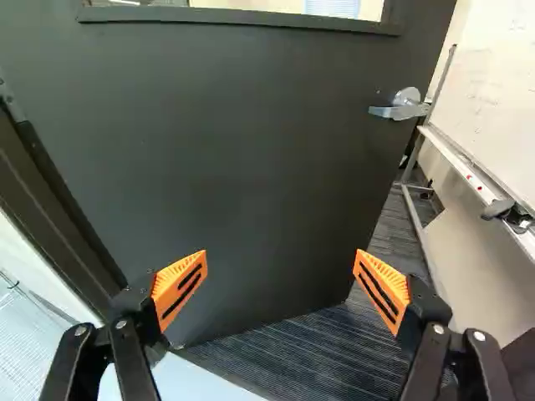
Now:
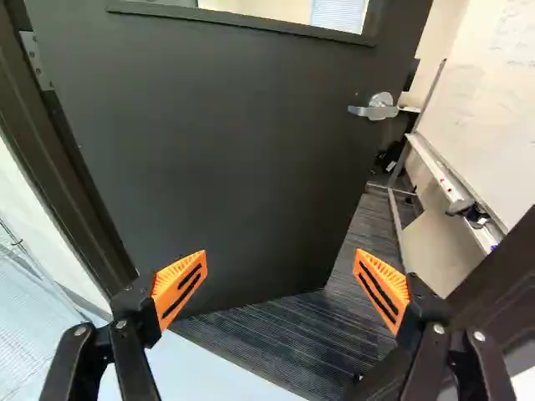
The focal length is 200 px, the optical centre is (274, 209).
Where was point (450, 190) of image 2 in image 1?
[480, 188]
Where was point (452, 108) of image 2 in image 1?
[471, 96]
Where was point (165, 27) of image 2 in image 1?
[149, 32]
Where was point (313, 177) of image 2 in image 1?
[330, 189]
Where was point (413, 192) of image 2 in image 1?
[429, 187]
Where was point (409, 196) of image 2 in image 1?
[425, 192]
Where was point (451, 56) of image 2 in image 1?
[463, 41]
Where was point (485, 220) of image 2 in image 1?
[527, 223]
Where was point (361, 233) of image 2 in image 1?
[378, 236]
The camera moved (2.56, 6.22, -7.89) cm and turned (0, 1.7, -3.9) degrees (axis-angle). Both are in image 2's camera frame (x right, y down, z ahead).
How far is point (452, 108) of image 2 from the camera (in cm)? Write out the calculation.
In image 1: (471, 96)
Lens distortion: too large to triangulate
Depth by eye: about 125.7 cm
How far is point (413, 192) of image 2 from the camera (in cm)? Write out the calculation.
In image 1: (429, 187)
Lens distortion: small
Without the rotation = (429, 187) rotated by (0, -1.7, 3.9) degrees = (421, 198)
Shift in x = 421 - 413 = 8 px, too small to triangulate
Depth by eye: about 217.8 cm
